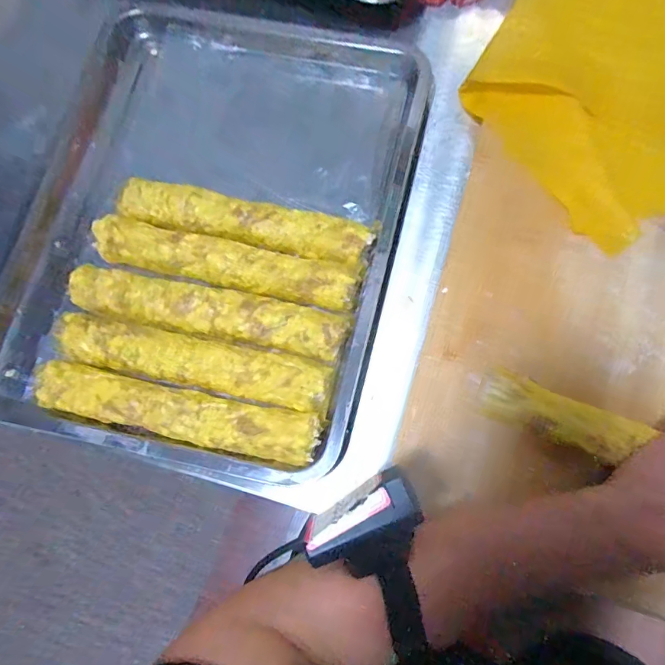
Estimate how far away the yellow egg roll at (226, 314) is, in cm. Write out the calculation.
Opposite edges: (68, 282), (344, 340)
Actual size ≈ 23.8 cm
Size in pixels = √((344 − 68)² + (340 − 282)²) = 282 px
Focal length ≈ 440 px
Depth = focal length × actual size / size in pixels = 440 × 23.8 / 282 = 37.1 cm
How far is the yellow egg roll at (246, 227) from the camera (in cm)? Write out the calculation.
Opposite edges: (120, 193), (370, 248)
Actual size ≈ 22.4 cm
Size in pixels = √((370 − 120)² + (248 − 193)²) = 256 px
Depth = focal length × actual size / size in pixels = 440 × 22.4 / 256 = 38.5 cm
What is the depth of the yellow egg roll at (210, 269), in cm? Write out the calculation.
Opposite edges: (93, 234), (357, 293)
Actual size ≈ 23.4 cm
Size in pixels = √((357 − 93)² + (293 − 234)²) = 271 px
Depth = focal length × actual size / size in pixels = 440 × 23.4 / 271 = 38.0 cm
